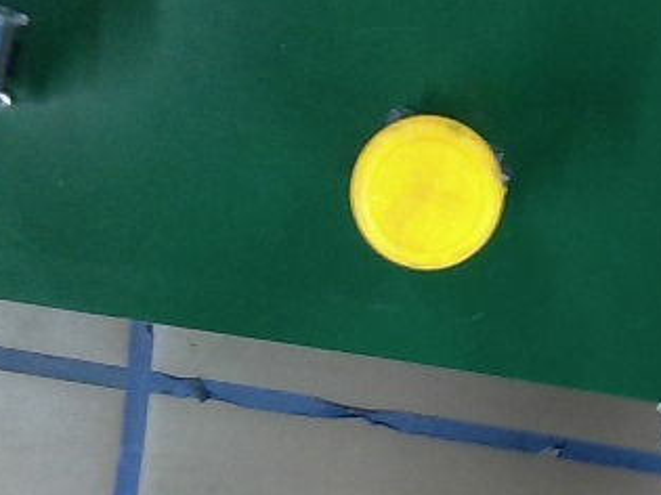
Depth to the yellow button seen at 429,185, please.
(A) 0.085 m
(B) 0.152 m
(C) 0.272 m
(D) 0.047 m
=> C
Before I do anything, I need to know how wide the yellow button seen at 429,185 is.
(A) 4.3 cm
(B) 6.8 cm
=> A
